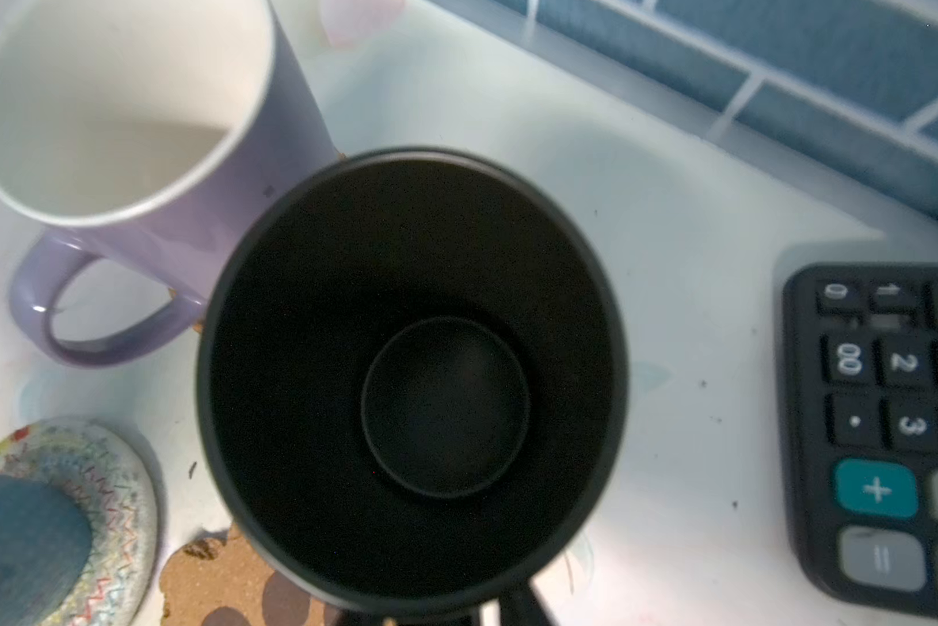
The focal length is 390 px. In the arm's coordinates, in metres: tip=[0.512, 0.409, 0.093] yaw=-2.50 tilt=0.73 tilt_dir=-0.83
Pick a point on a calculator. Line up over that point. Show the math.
Calculator: pixel (881, 326)
Going straight down, the gripper lands at: (445, 529)
Offset right in the image ~ 0.170 m
Offset up in the image ~ 0.072 m
Image right, in the arm's axes = (cos(yaw), sin(yaw)) = (cos(-2.50), sin(-2.50)) = (-0.801, -0.598)
Image up, in the arm's axes = (-sin(yaw), cos(yaw)) = (0.598, -0.801)
Move = offset right * image right + offset up * image up = 0.170 * (-0.801, -0.598) + 0.072 * (0.598, -0.801) = (-0.093, -0.159) m
New position = tip + move = (0.512, 0.409) + (-0.093, -0.159) = (0.419, 0.250) m
Length of the move = sqrt((-0.093)**2 + (-0.159)**2) = 0.184 m
Lined up to begin with (within 0.02 m)? 0.184 >= 0.02, so no
